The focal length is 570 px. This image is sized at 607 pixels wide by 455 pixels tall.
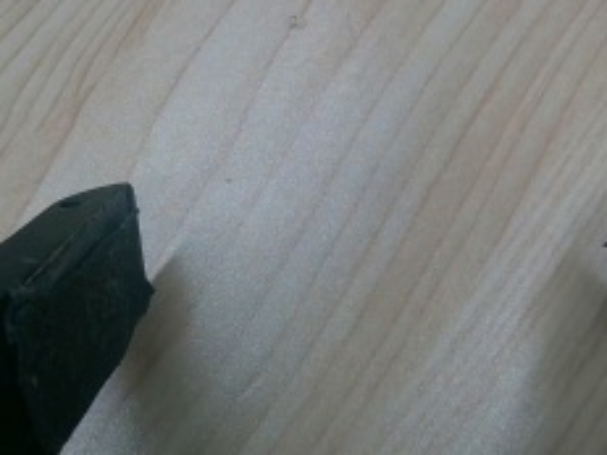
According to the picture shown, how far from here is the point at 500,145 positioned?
0.110 meters

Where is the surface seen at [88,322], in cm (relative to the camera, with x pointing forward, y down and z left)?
(7.5, 1.2, 2.7)

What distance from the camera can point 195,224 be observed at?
0.107 meters

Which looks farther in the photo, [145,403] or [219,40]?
[219,40]

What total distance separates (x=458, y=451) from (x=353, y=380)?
0.065 ft

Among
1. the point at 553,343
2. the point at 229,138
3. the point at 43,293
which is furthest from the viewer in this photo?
the point at 229,138

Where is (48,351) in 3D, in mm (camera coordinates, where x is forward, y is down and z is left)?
(66, 14, 29)

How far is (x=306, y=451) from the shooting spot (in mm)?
90

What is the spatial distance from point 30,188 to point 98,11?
1.76 inches

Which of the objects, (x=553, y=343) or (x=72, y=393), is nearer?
(x=72, y=393)

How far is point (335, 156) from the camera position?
11.2cm

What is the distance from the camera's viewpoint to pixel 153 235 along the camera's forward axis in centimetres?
10.7

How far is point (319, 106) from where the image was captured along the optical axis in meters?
0.116

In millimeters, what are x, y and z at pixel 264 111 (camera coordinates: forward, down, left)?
(117, -23, 8)

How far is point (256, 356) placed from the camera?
0.317ft

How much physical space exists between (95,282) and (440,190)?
6.3 cm

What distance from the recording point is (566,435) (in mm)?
88

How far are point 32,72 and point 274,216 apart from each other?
0.206 ft

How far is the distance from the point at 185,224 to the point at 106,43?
0.160ft

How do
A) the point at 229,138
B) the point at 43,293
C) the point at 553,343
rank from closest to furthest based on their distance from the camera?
the point at 43,293, the point at 553,343, the point at 229,138

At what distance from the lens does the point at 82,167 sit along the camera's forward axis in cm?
11.4
